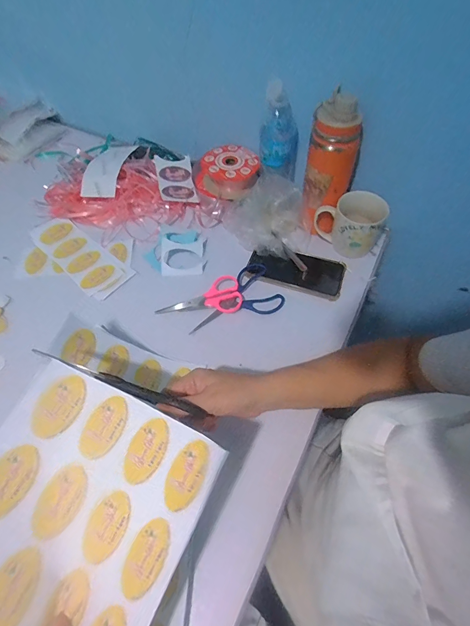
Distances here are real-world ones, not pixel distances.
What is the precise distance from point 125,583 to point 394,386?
0.330 meters

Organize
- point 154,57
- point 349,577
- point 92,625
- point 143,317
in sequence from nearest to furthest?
1. point 349,577
2. point 92,625
3. point 143,317
4. point 154,57

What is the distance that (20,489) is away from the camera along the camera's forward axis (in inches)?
12.31

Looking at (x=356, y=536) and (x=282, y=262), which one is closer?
(x=356, y=536)

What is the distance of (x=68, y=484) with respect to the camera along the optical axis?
327mm

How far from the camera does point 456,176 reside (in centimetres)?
45.4

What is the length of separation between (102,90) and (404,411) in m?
0.922

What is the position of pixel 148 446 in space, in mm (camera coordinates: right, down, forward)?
(-85, 132, 335)

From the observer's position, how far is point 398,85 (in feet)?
1.167

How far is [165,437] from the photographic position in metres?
0.333

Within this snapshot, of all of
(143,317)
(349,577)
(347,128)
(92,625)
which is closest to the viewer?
(349,577)

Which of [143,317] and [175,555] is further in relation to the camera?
[143,317]

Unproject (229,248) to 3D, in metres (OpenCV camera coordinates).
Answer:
(-0.009, -0.117, 0.603)

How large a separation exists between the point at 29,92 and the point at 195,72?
521 mm

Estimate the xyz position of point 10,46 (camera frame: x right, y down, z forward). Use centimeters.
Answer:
(-53.0, -63.2, 81.0)

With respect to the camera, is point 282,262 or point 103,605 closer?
point 103,605

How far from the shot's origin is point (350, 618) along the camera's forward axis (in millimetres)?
236

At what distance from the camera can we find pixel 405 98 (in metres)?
0.371

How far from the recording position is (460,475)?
24.5cm

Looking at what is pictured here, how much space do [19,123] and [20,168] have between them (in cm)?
14.8

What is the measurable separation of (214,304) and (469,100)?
1.316 ft

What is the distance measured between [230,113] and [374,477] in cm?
64.8

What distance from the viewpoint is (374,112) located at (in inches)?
17.69
